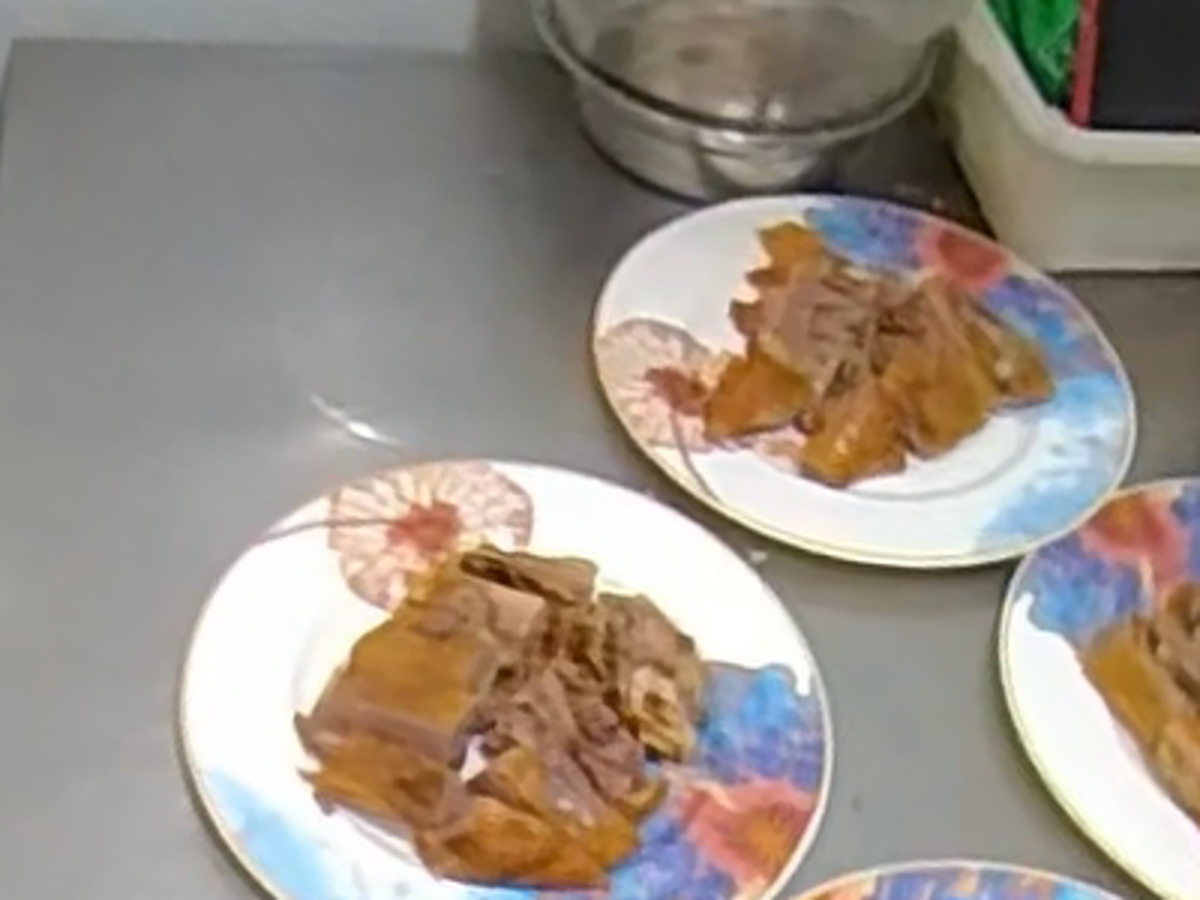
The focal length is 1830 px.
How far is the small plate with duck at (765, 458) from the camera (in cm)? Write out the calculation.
Edges: (599, 296), (1129, 472)
Physical size ~ 27.4 cm
Size in the image = sqrt((1129 - 599)**2 + (472 - 296)**2) = 558 px
Distance from the camera = focal length * physical size / size in the image = 1830 * 27.4 / 558 = 89.9 cm
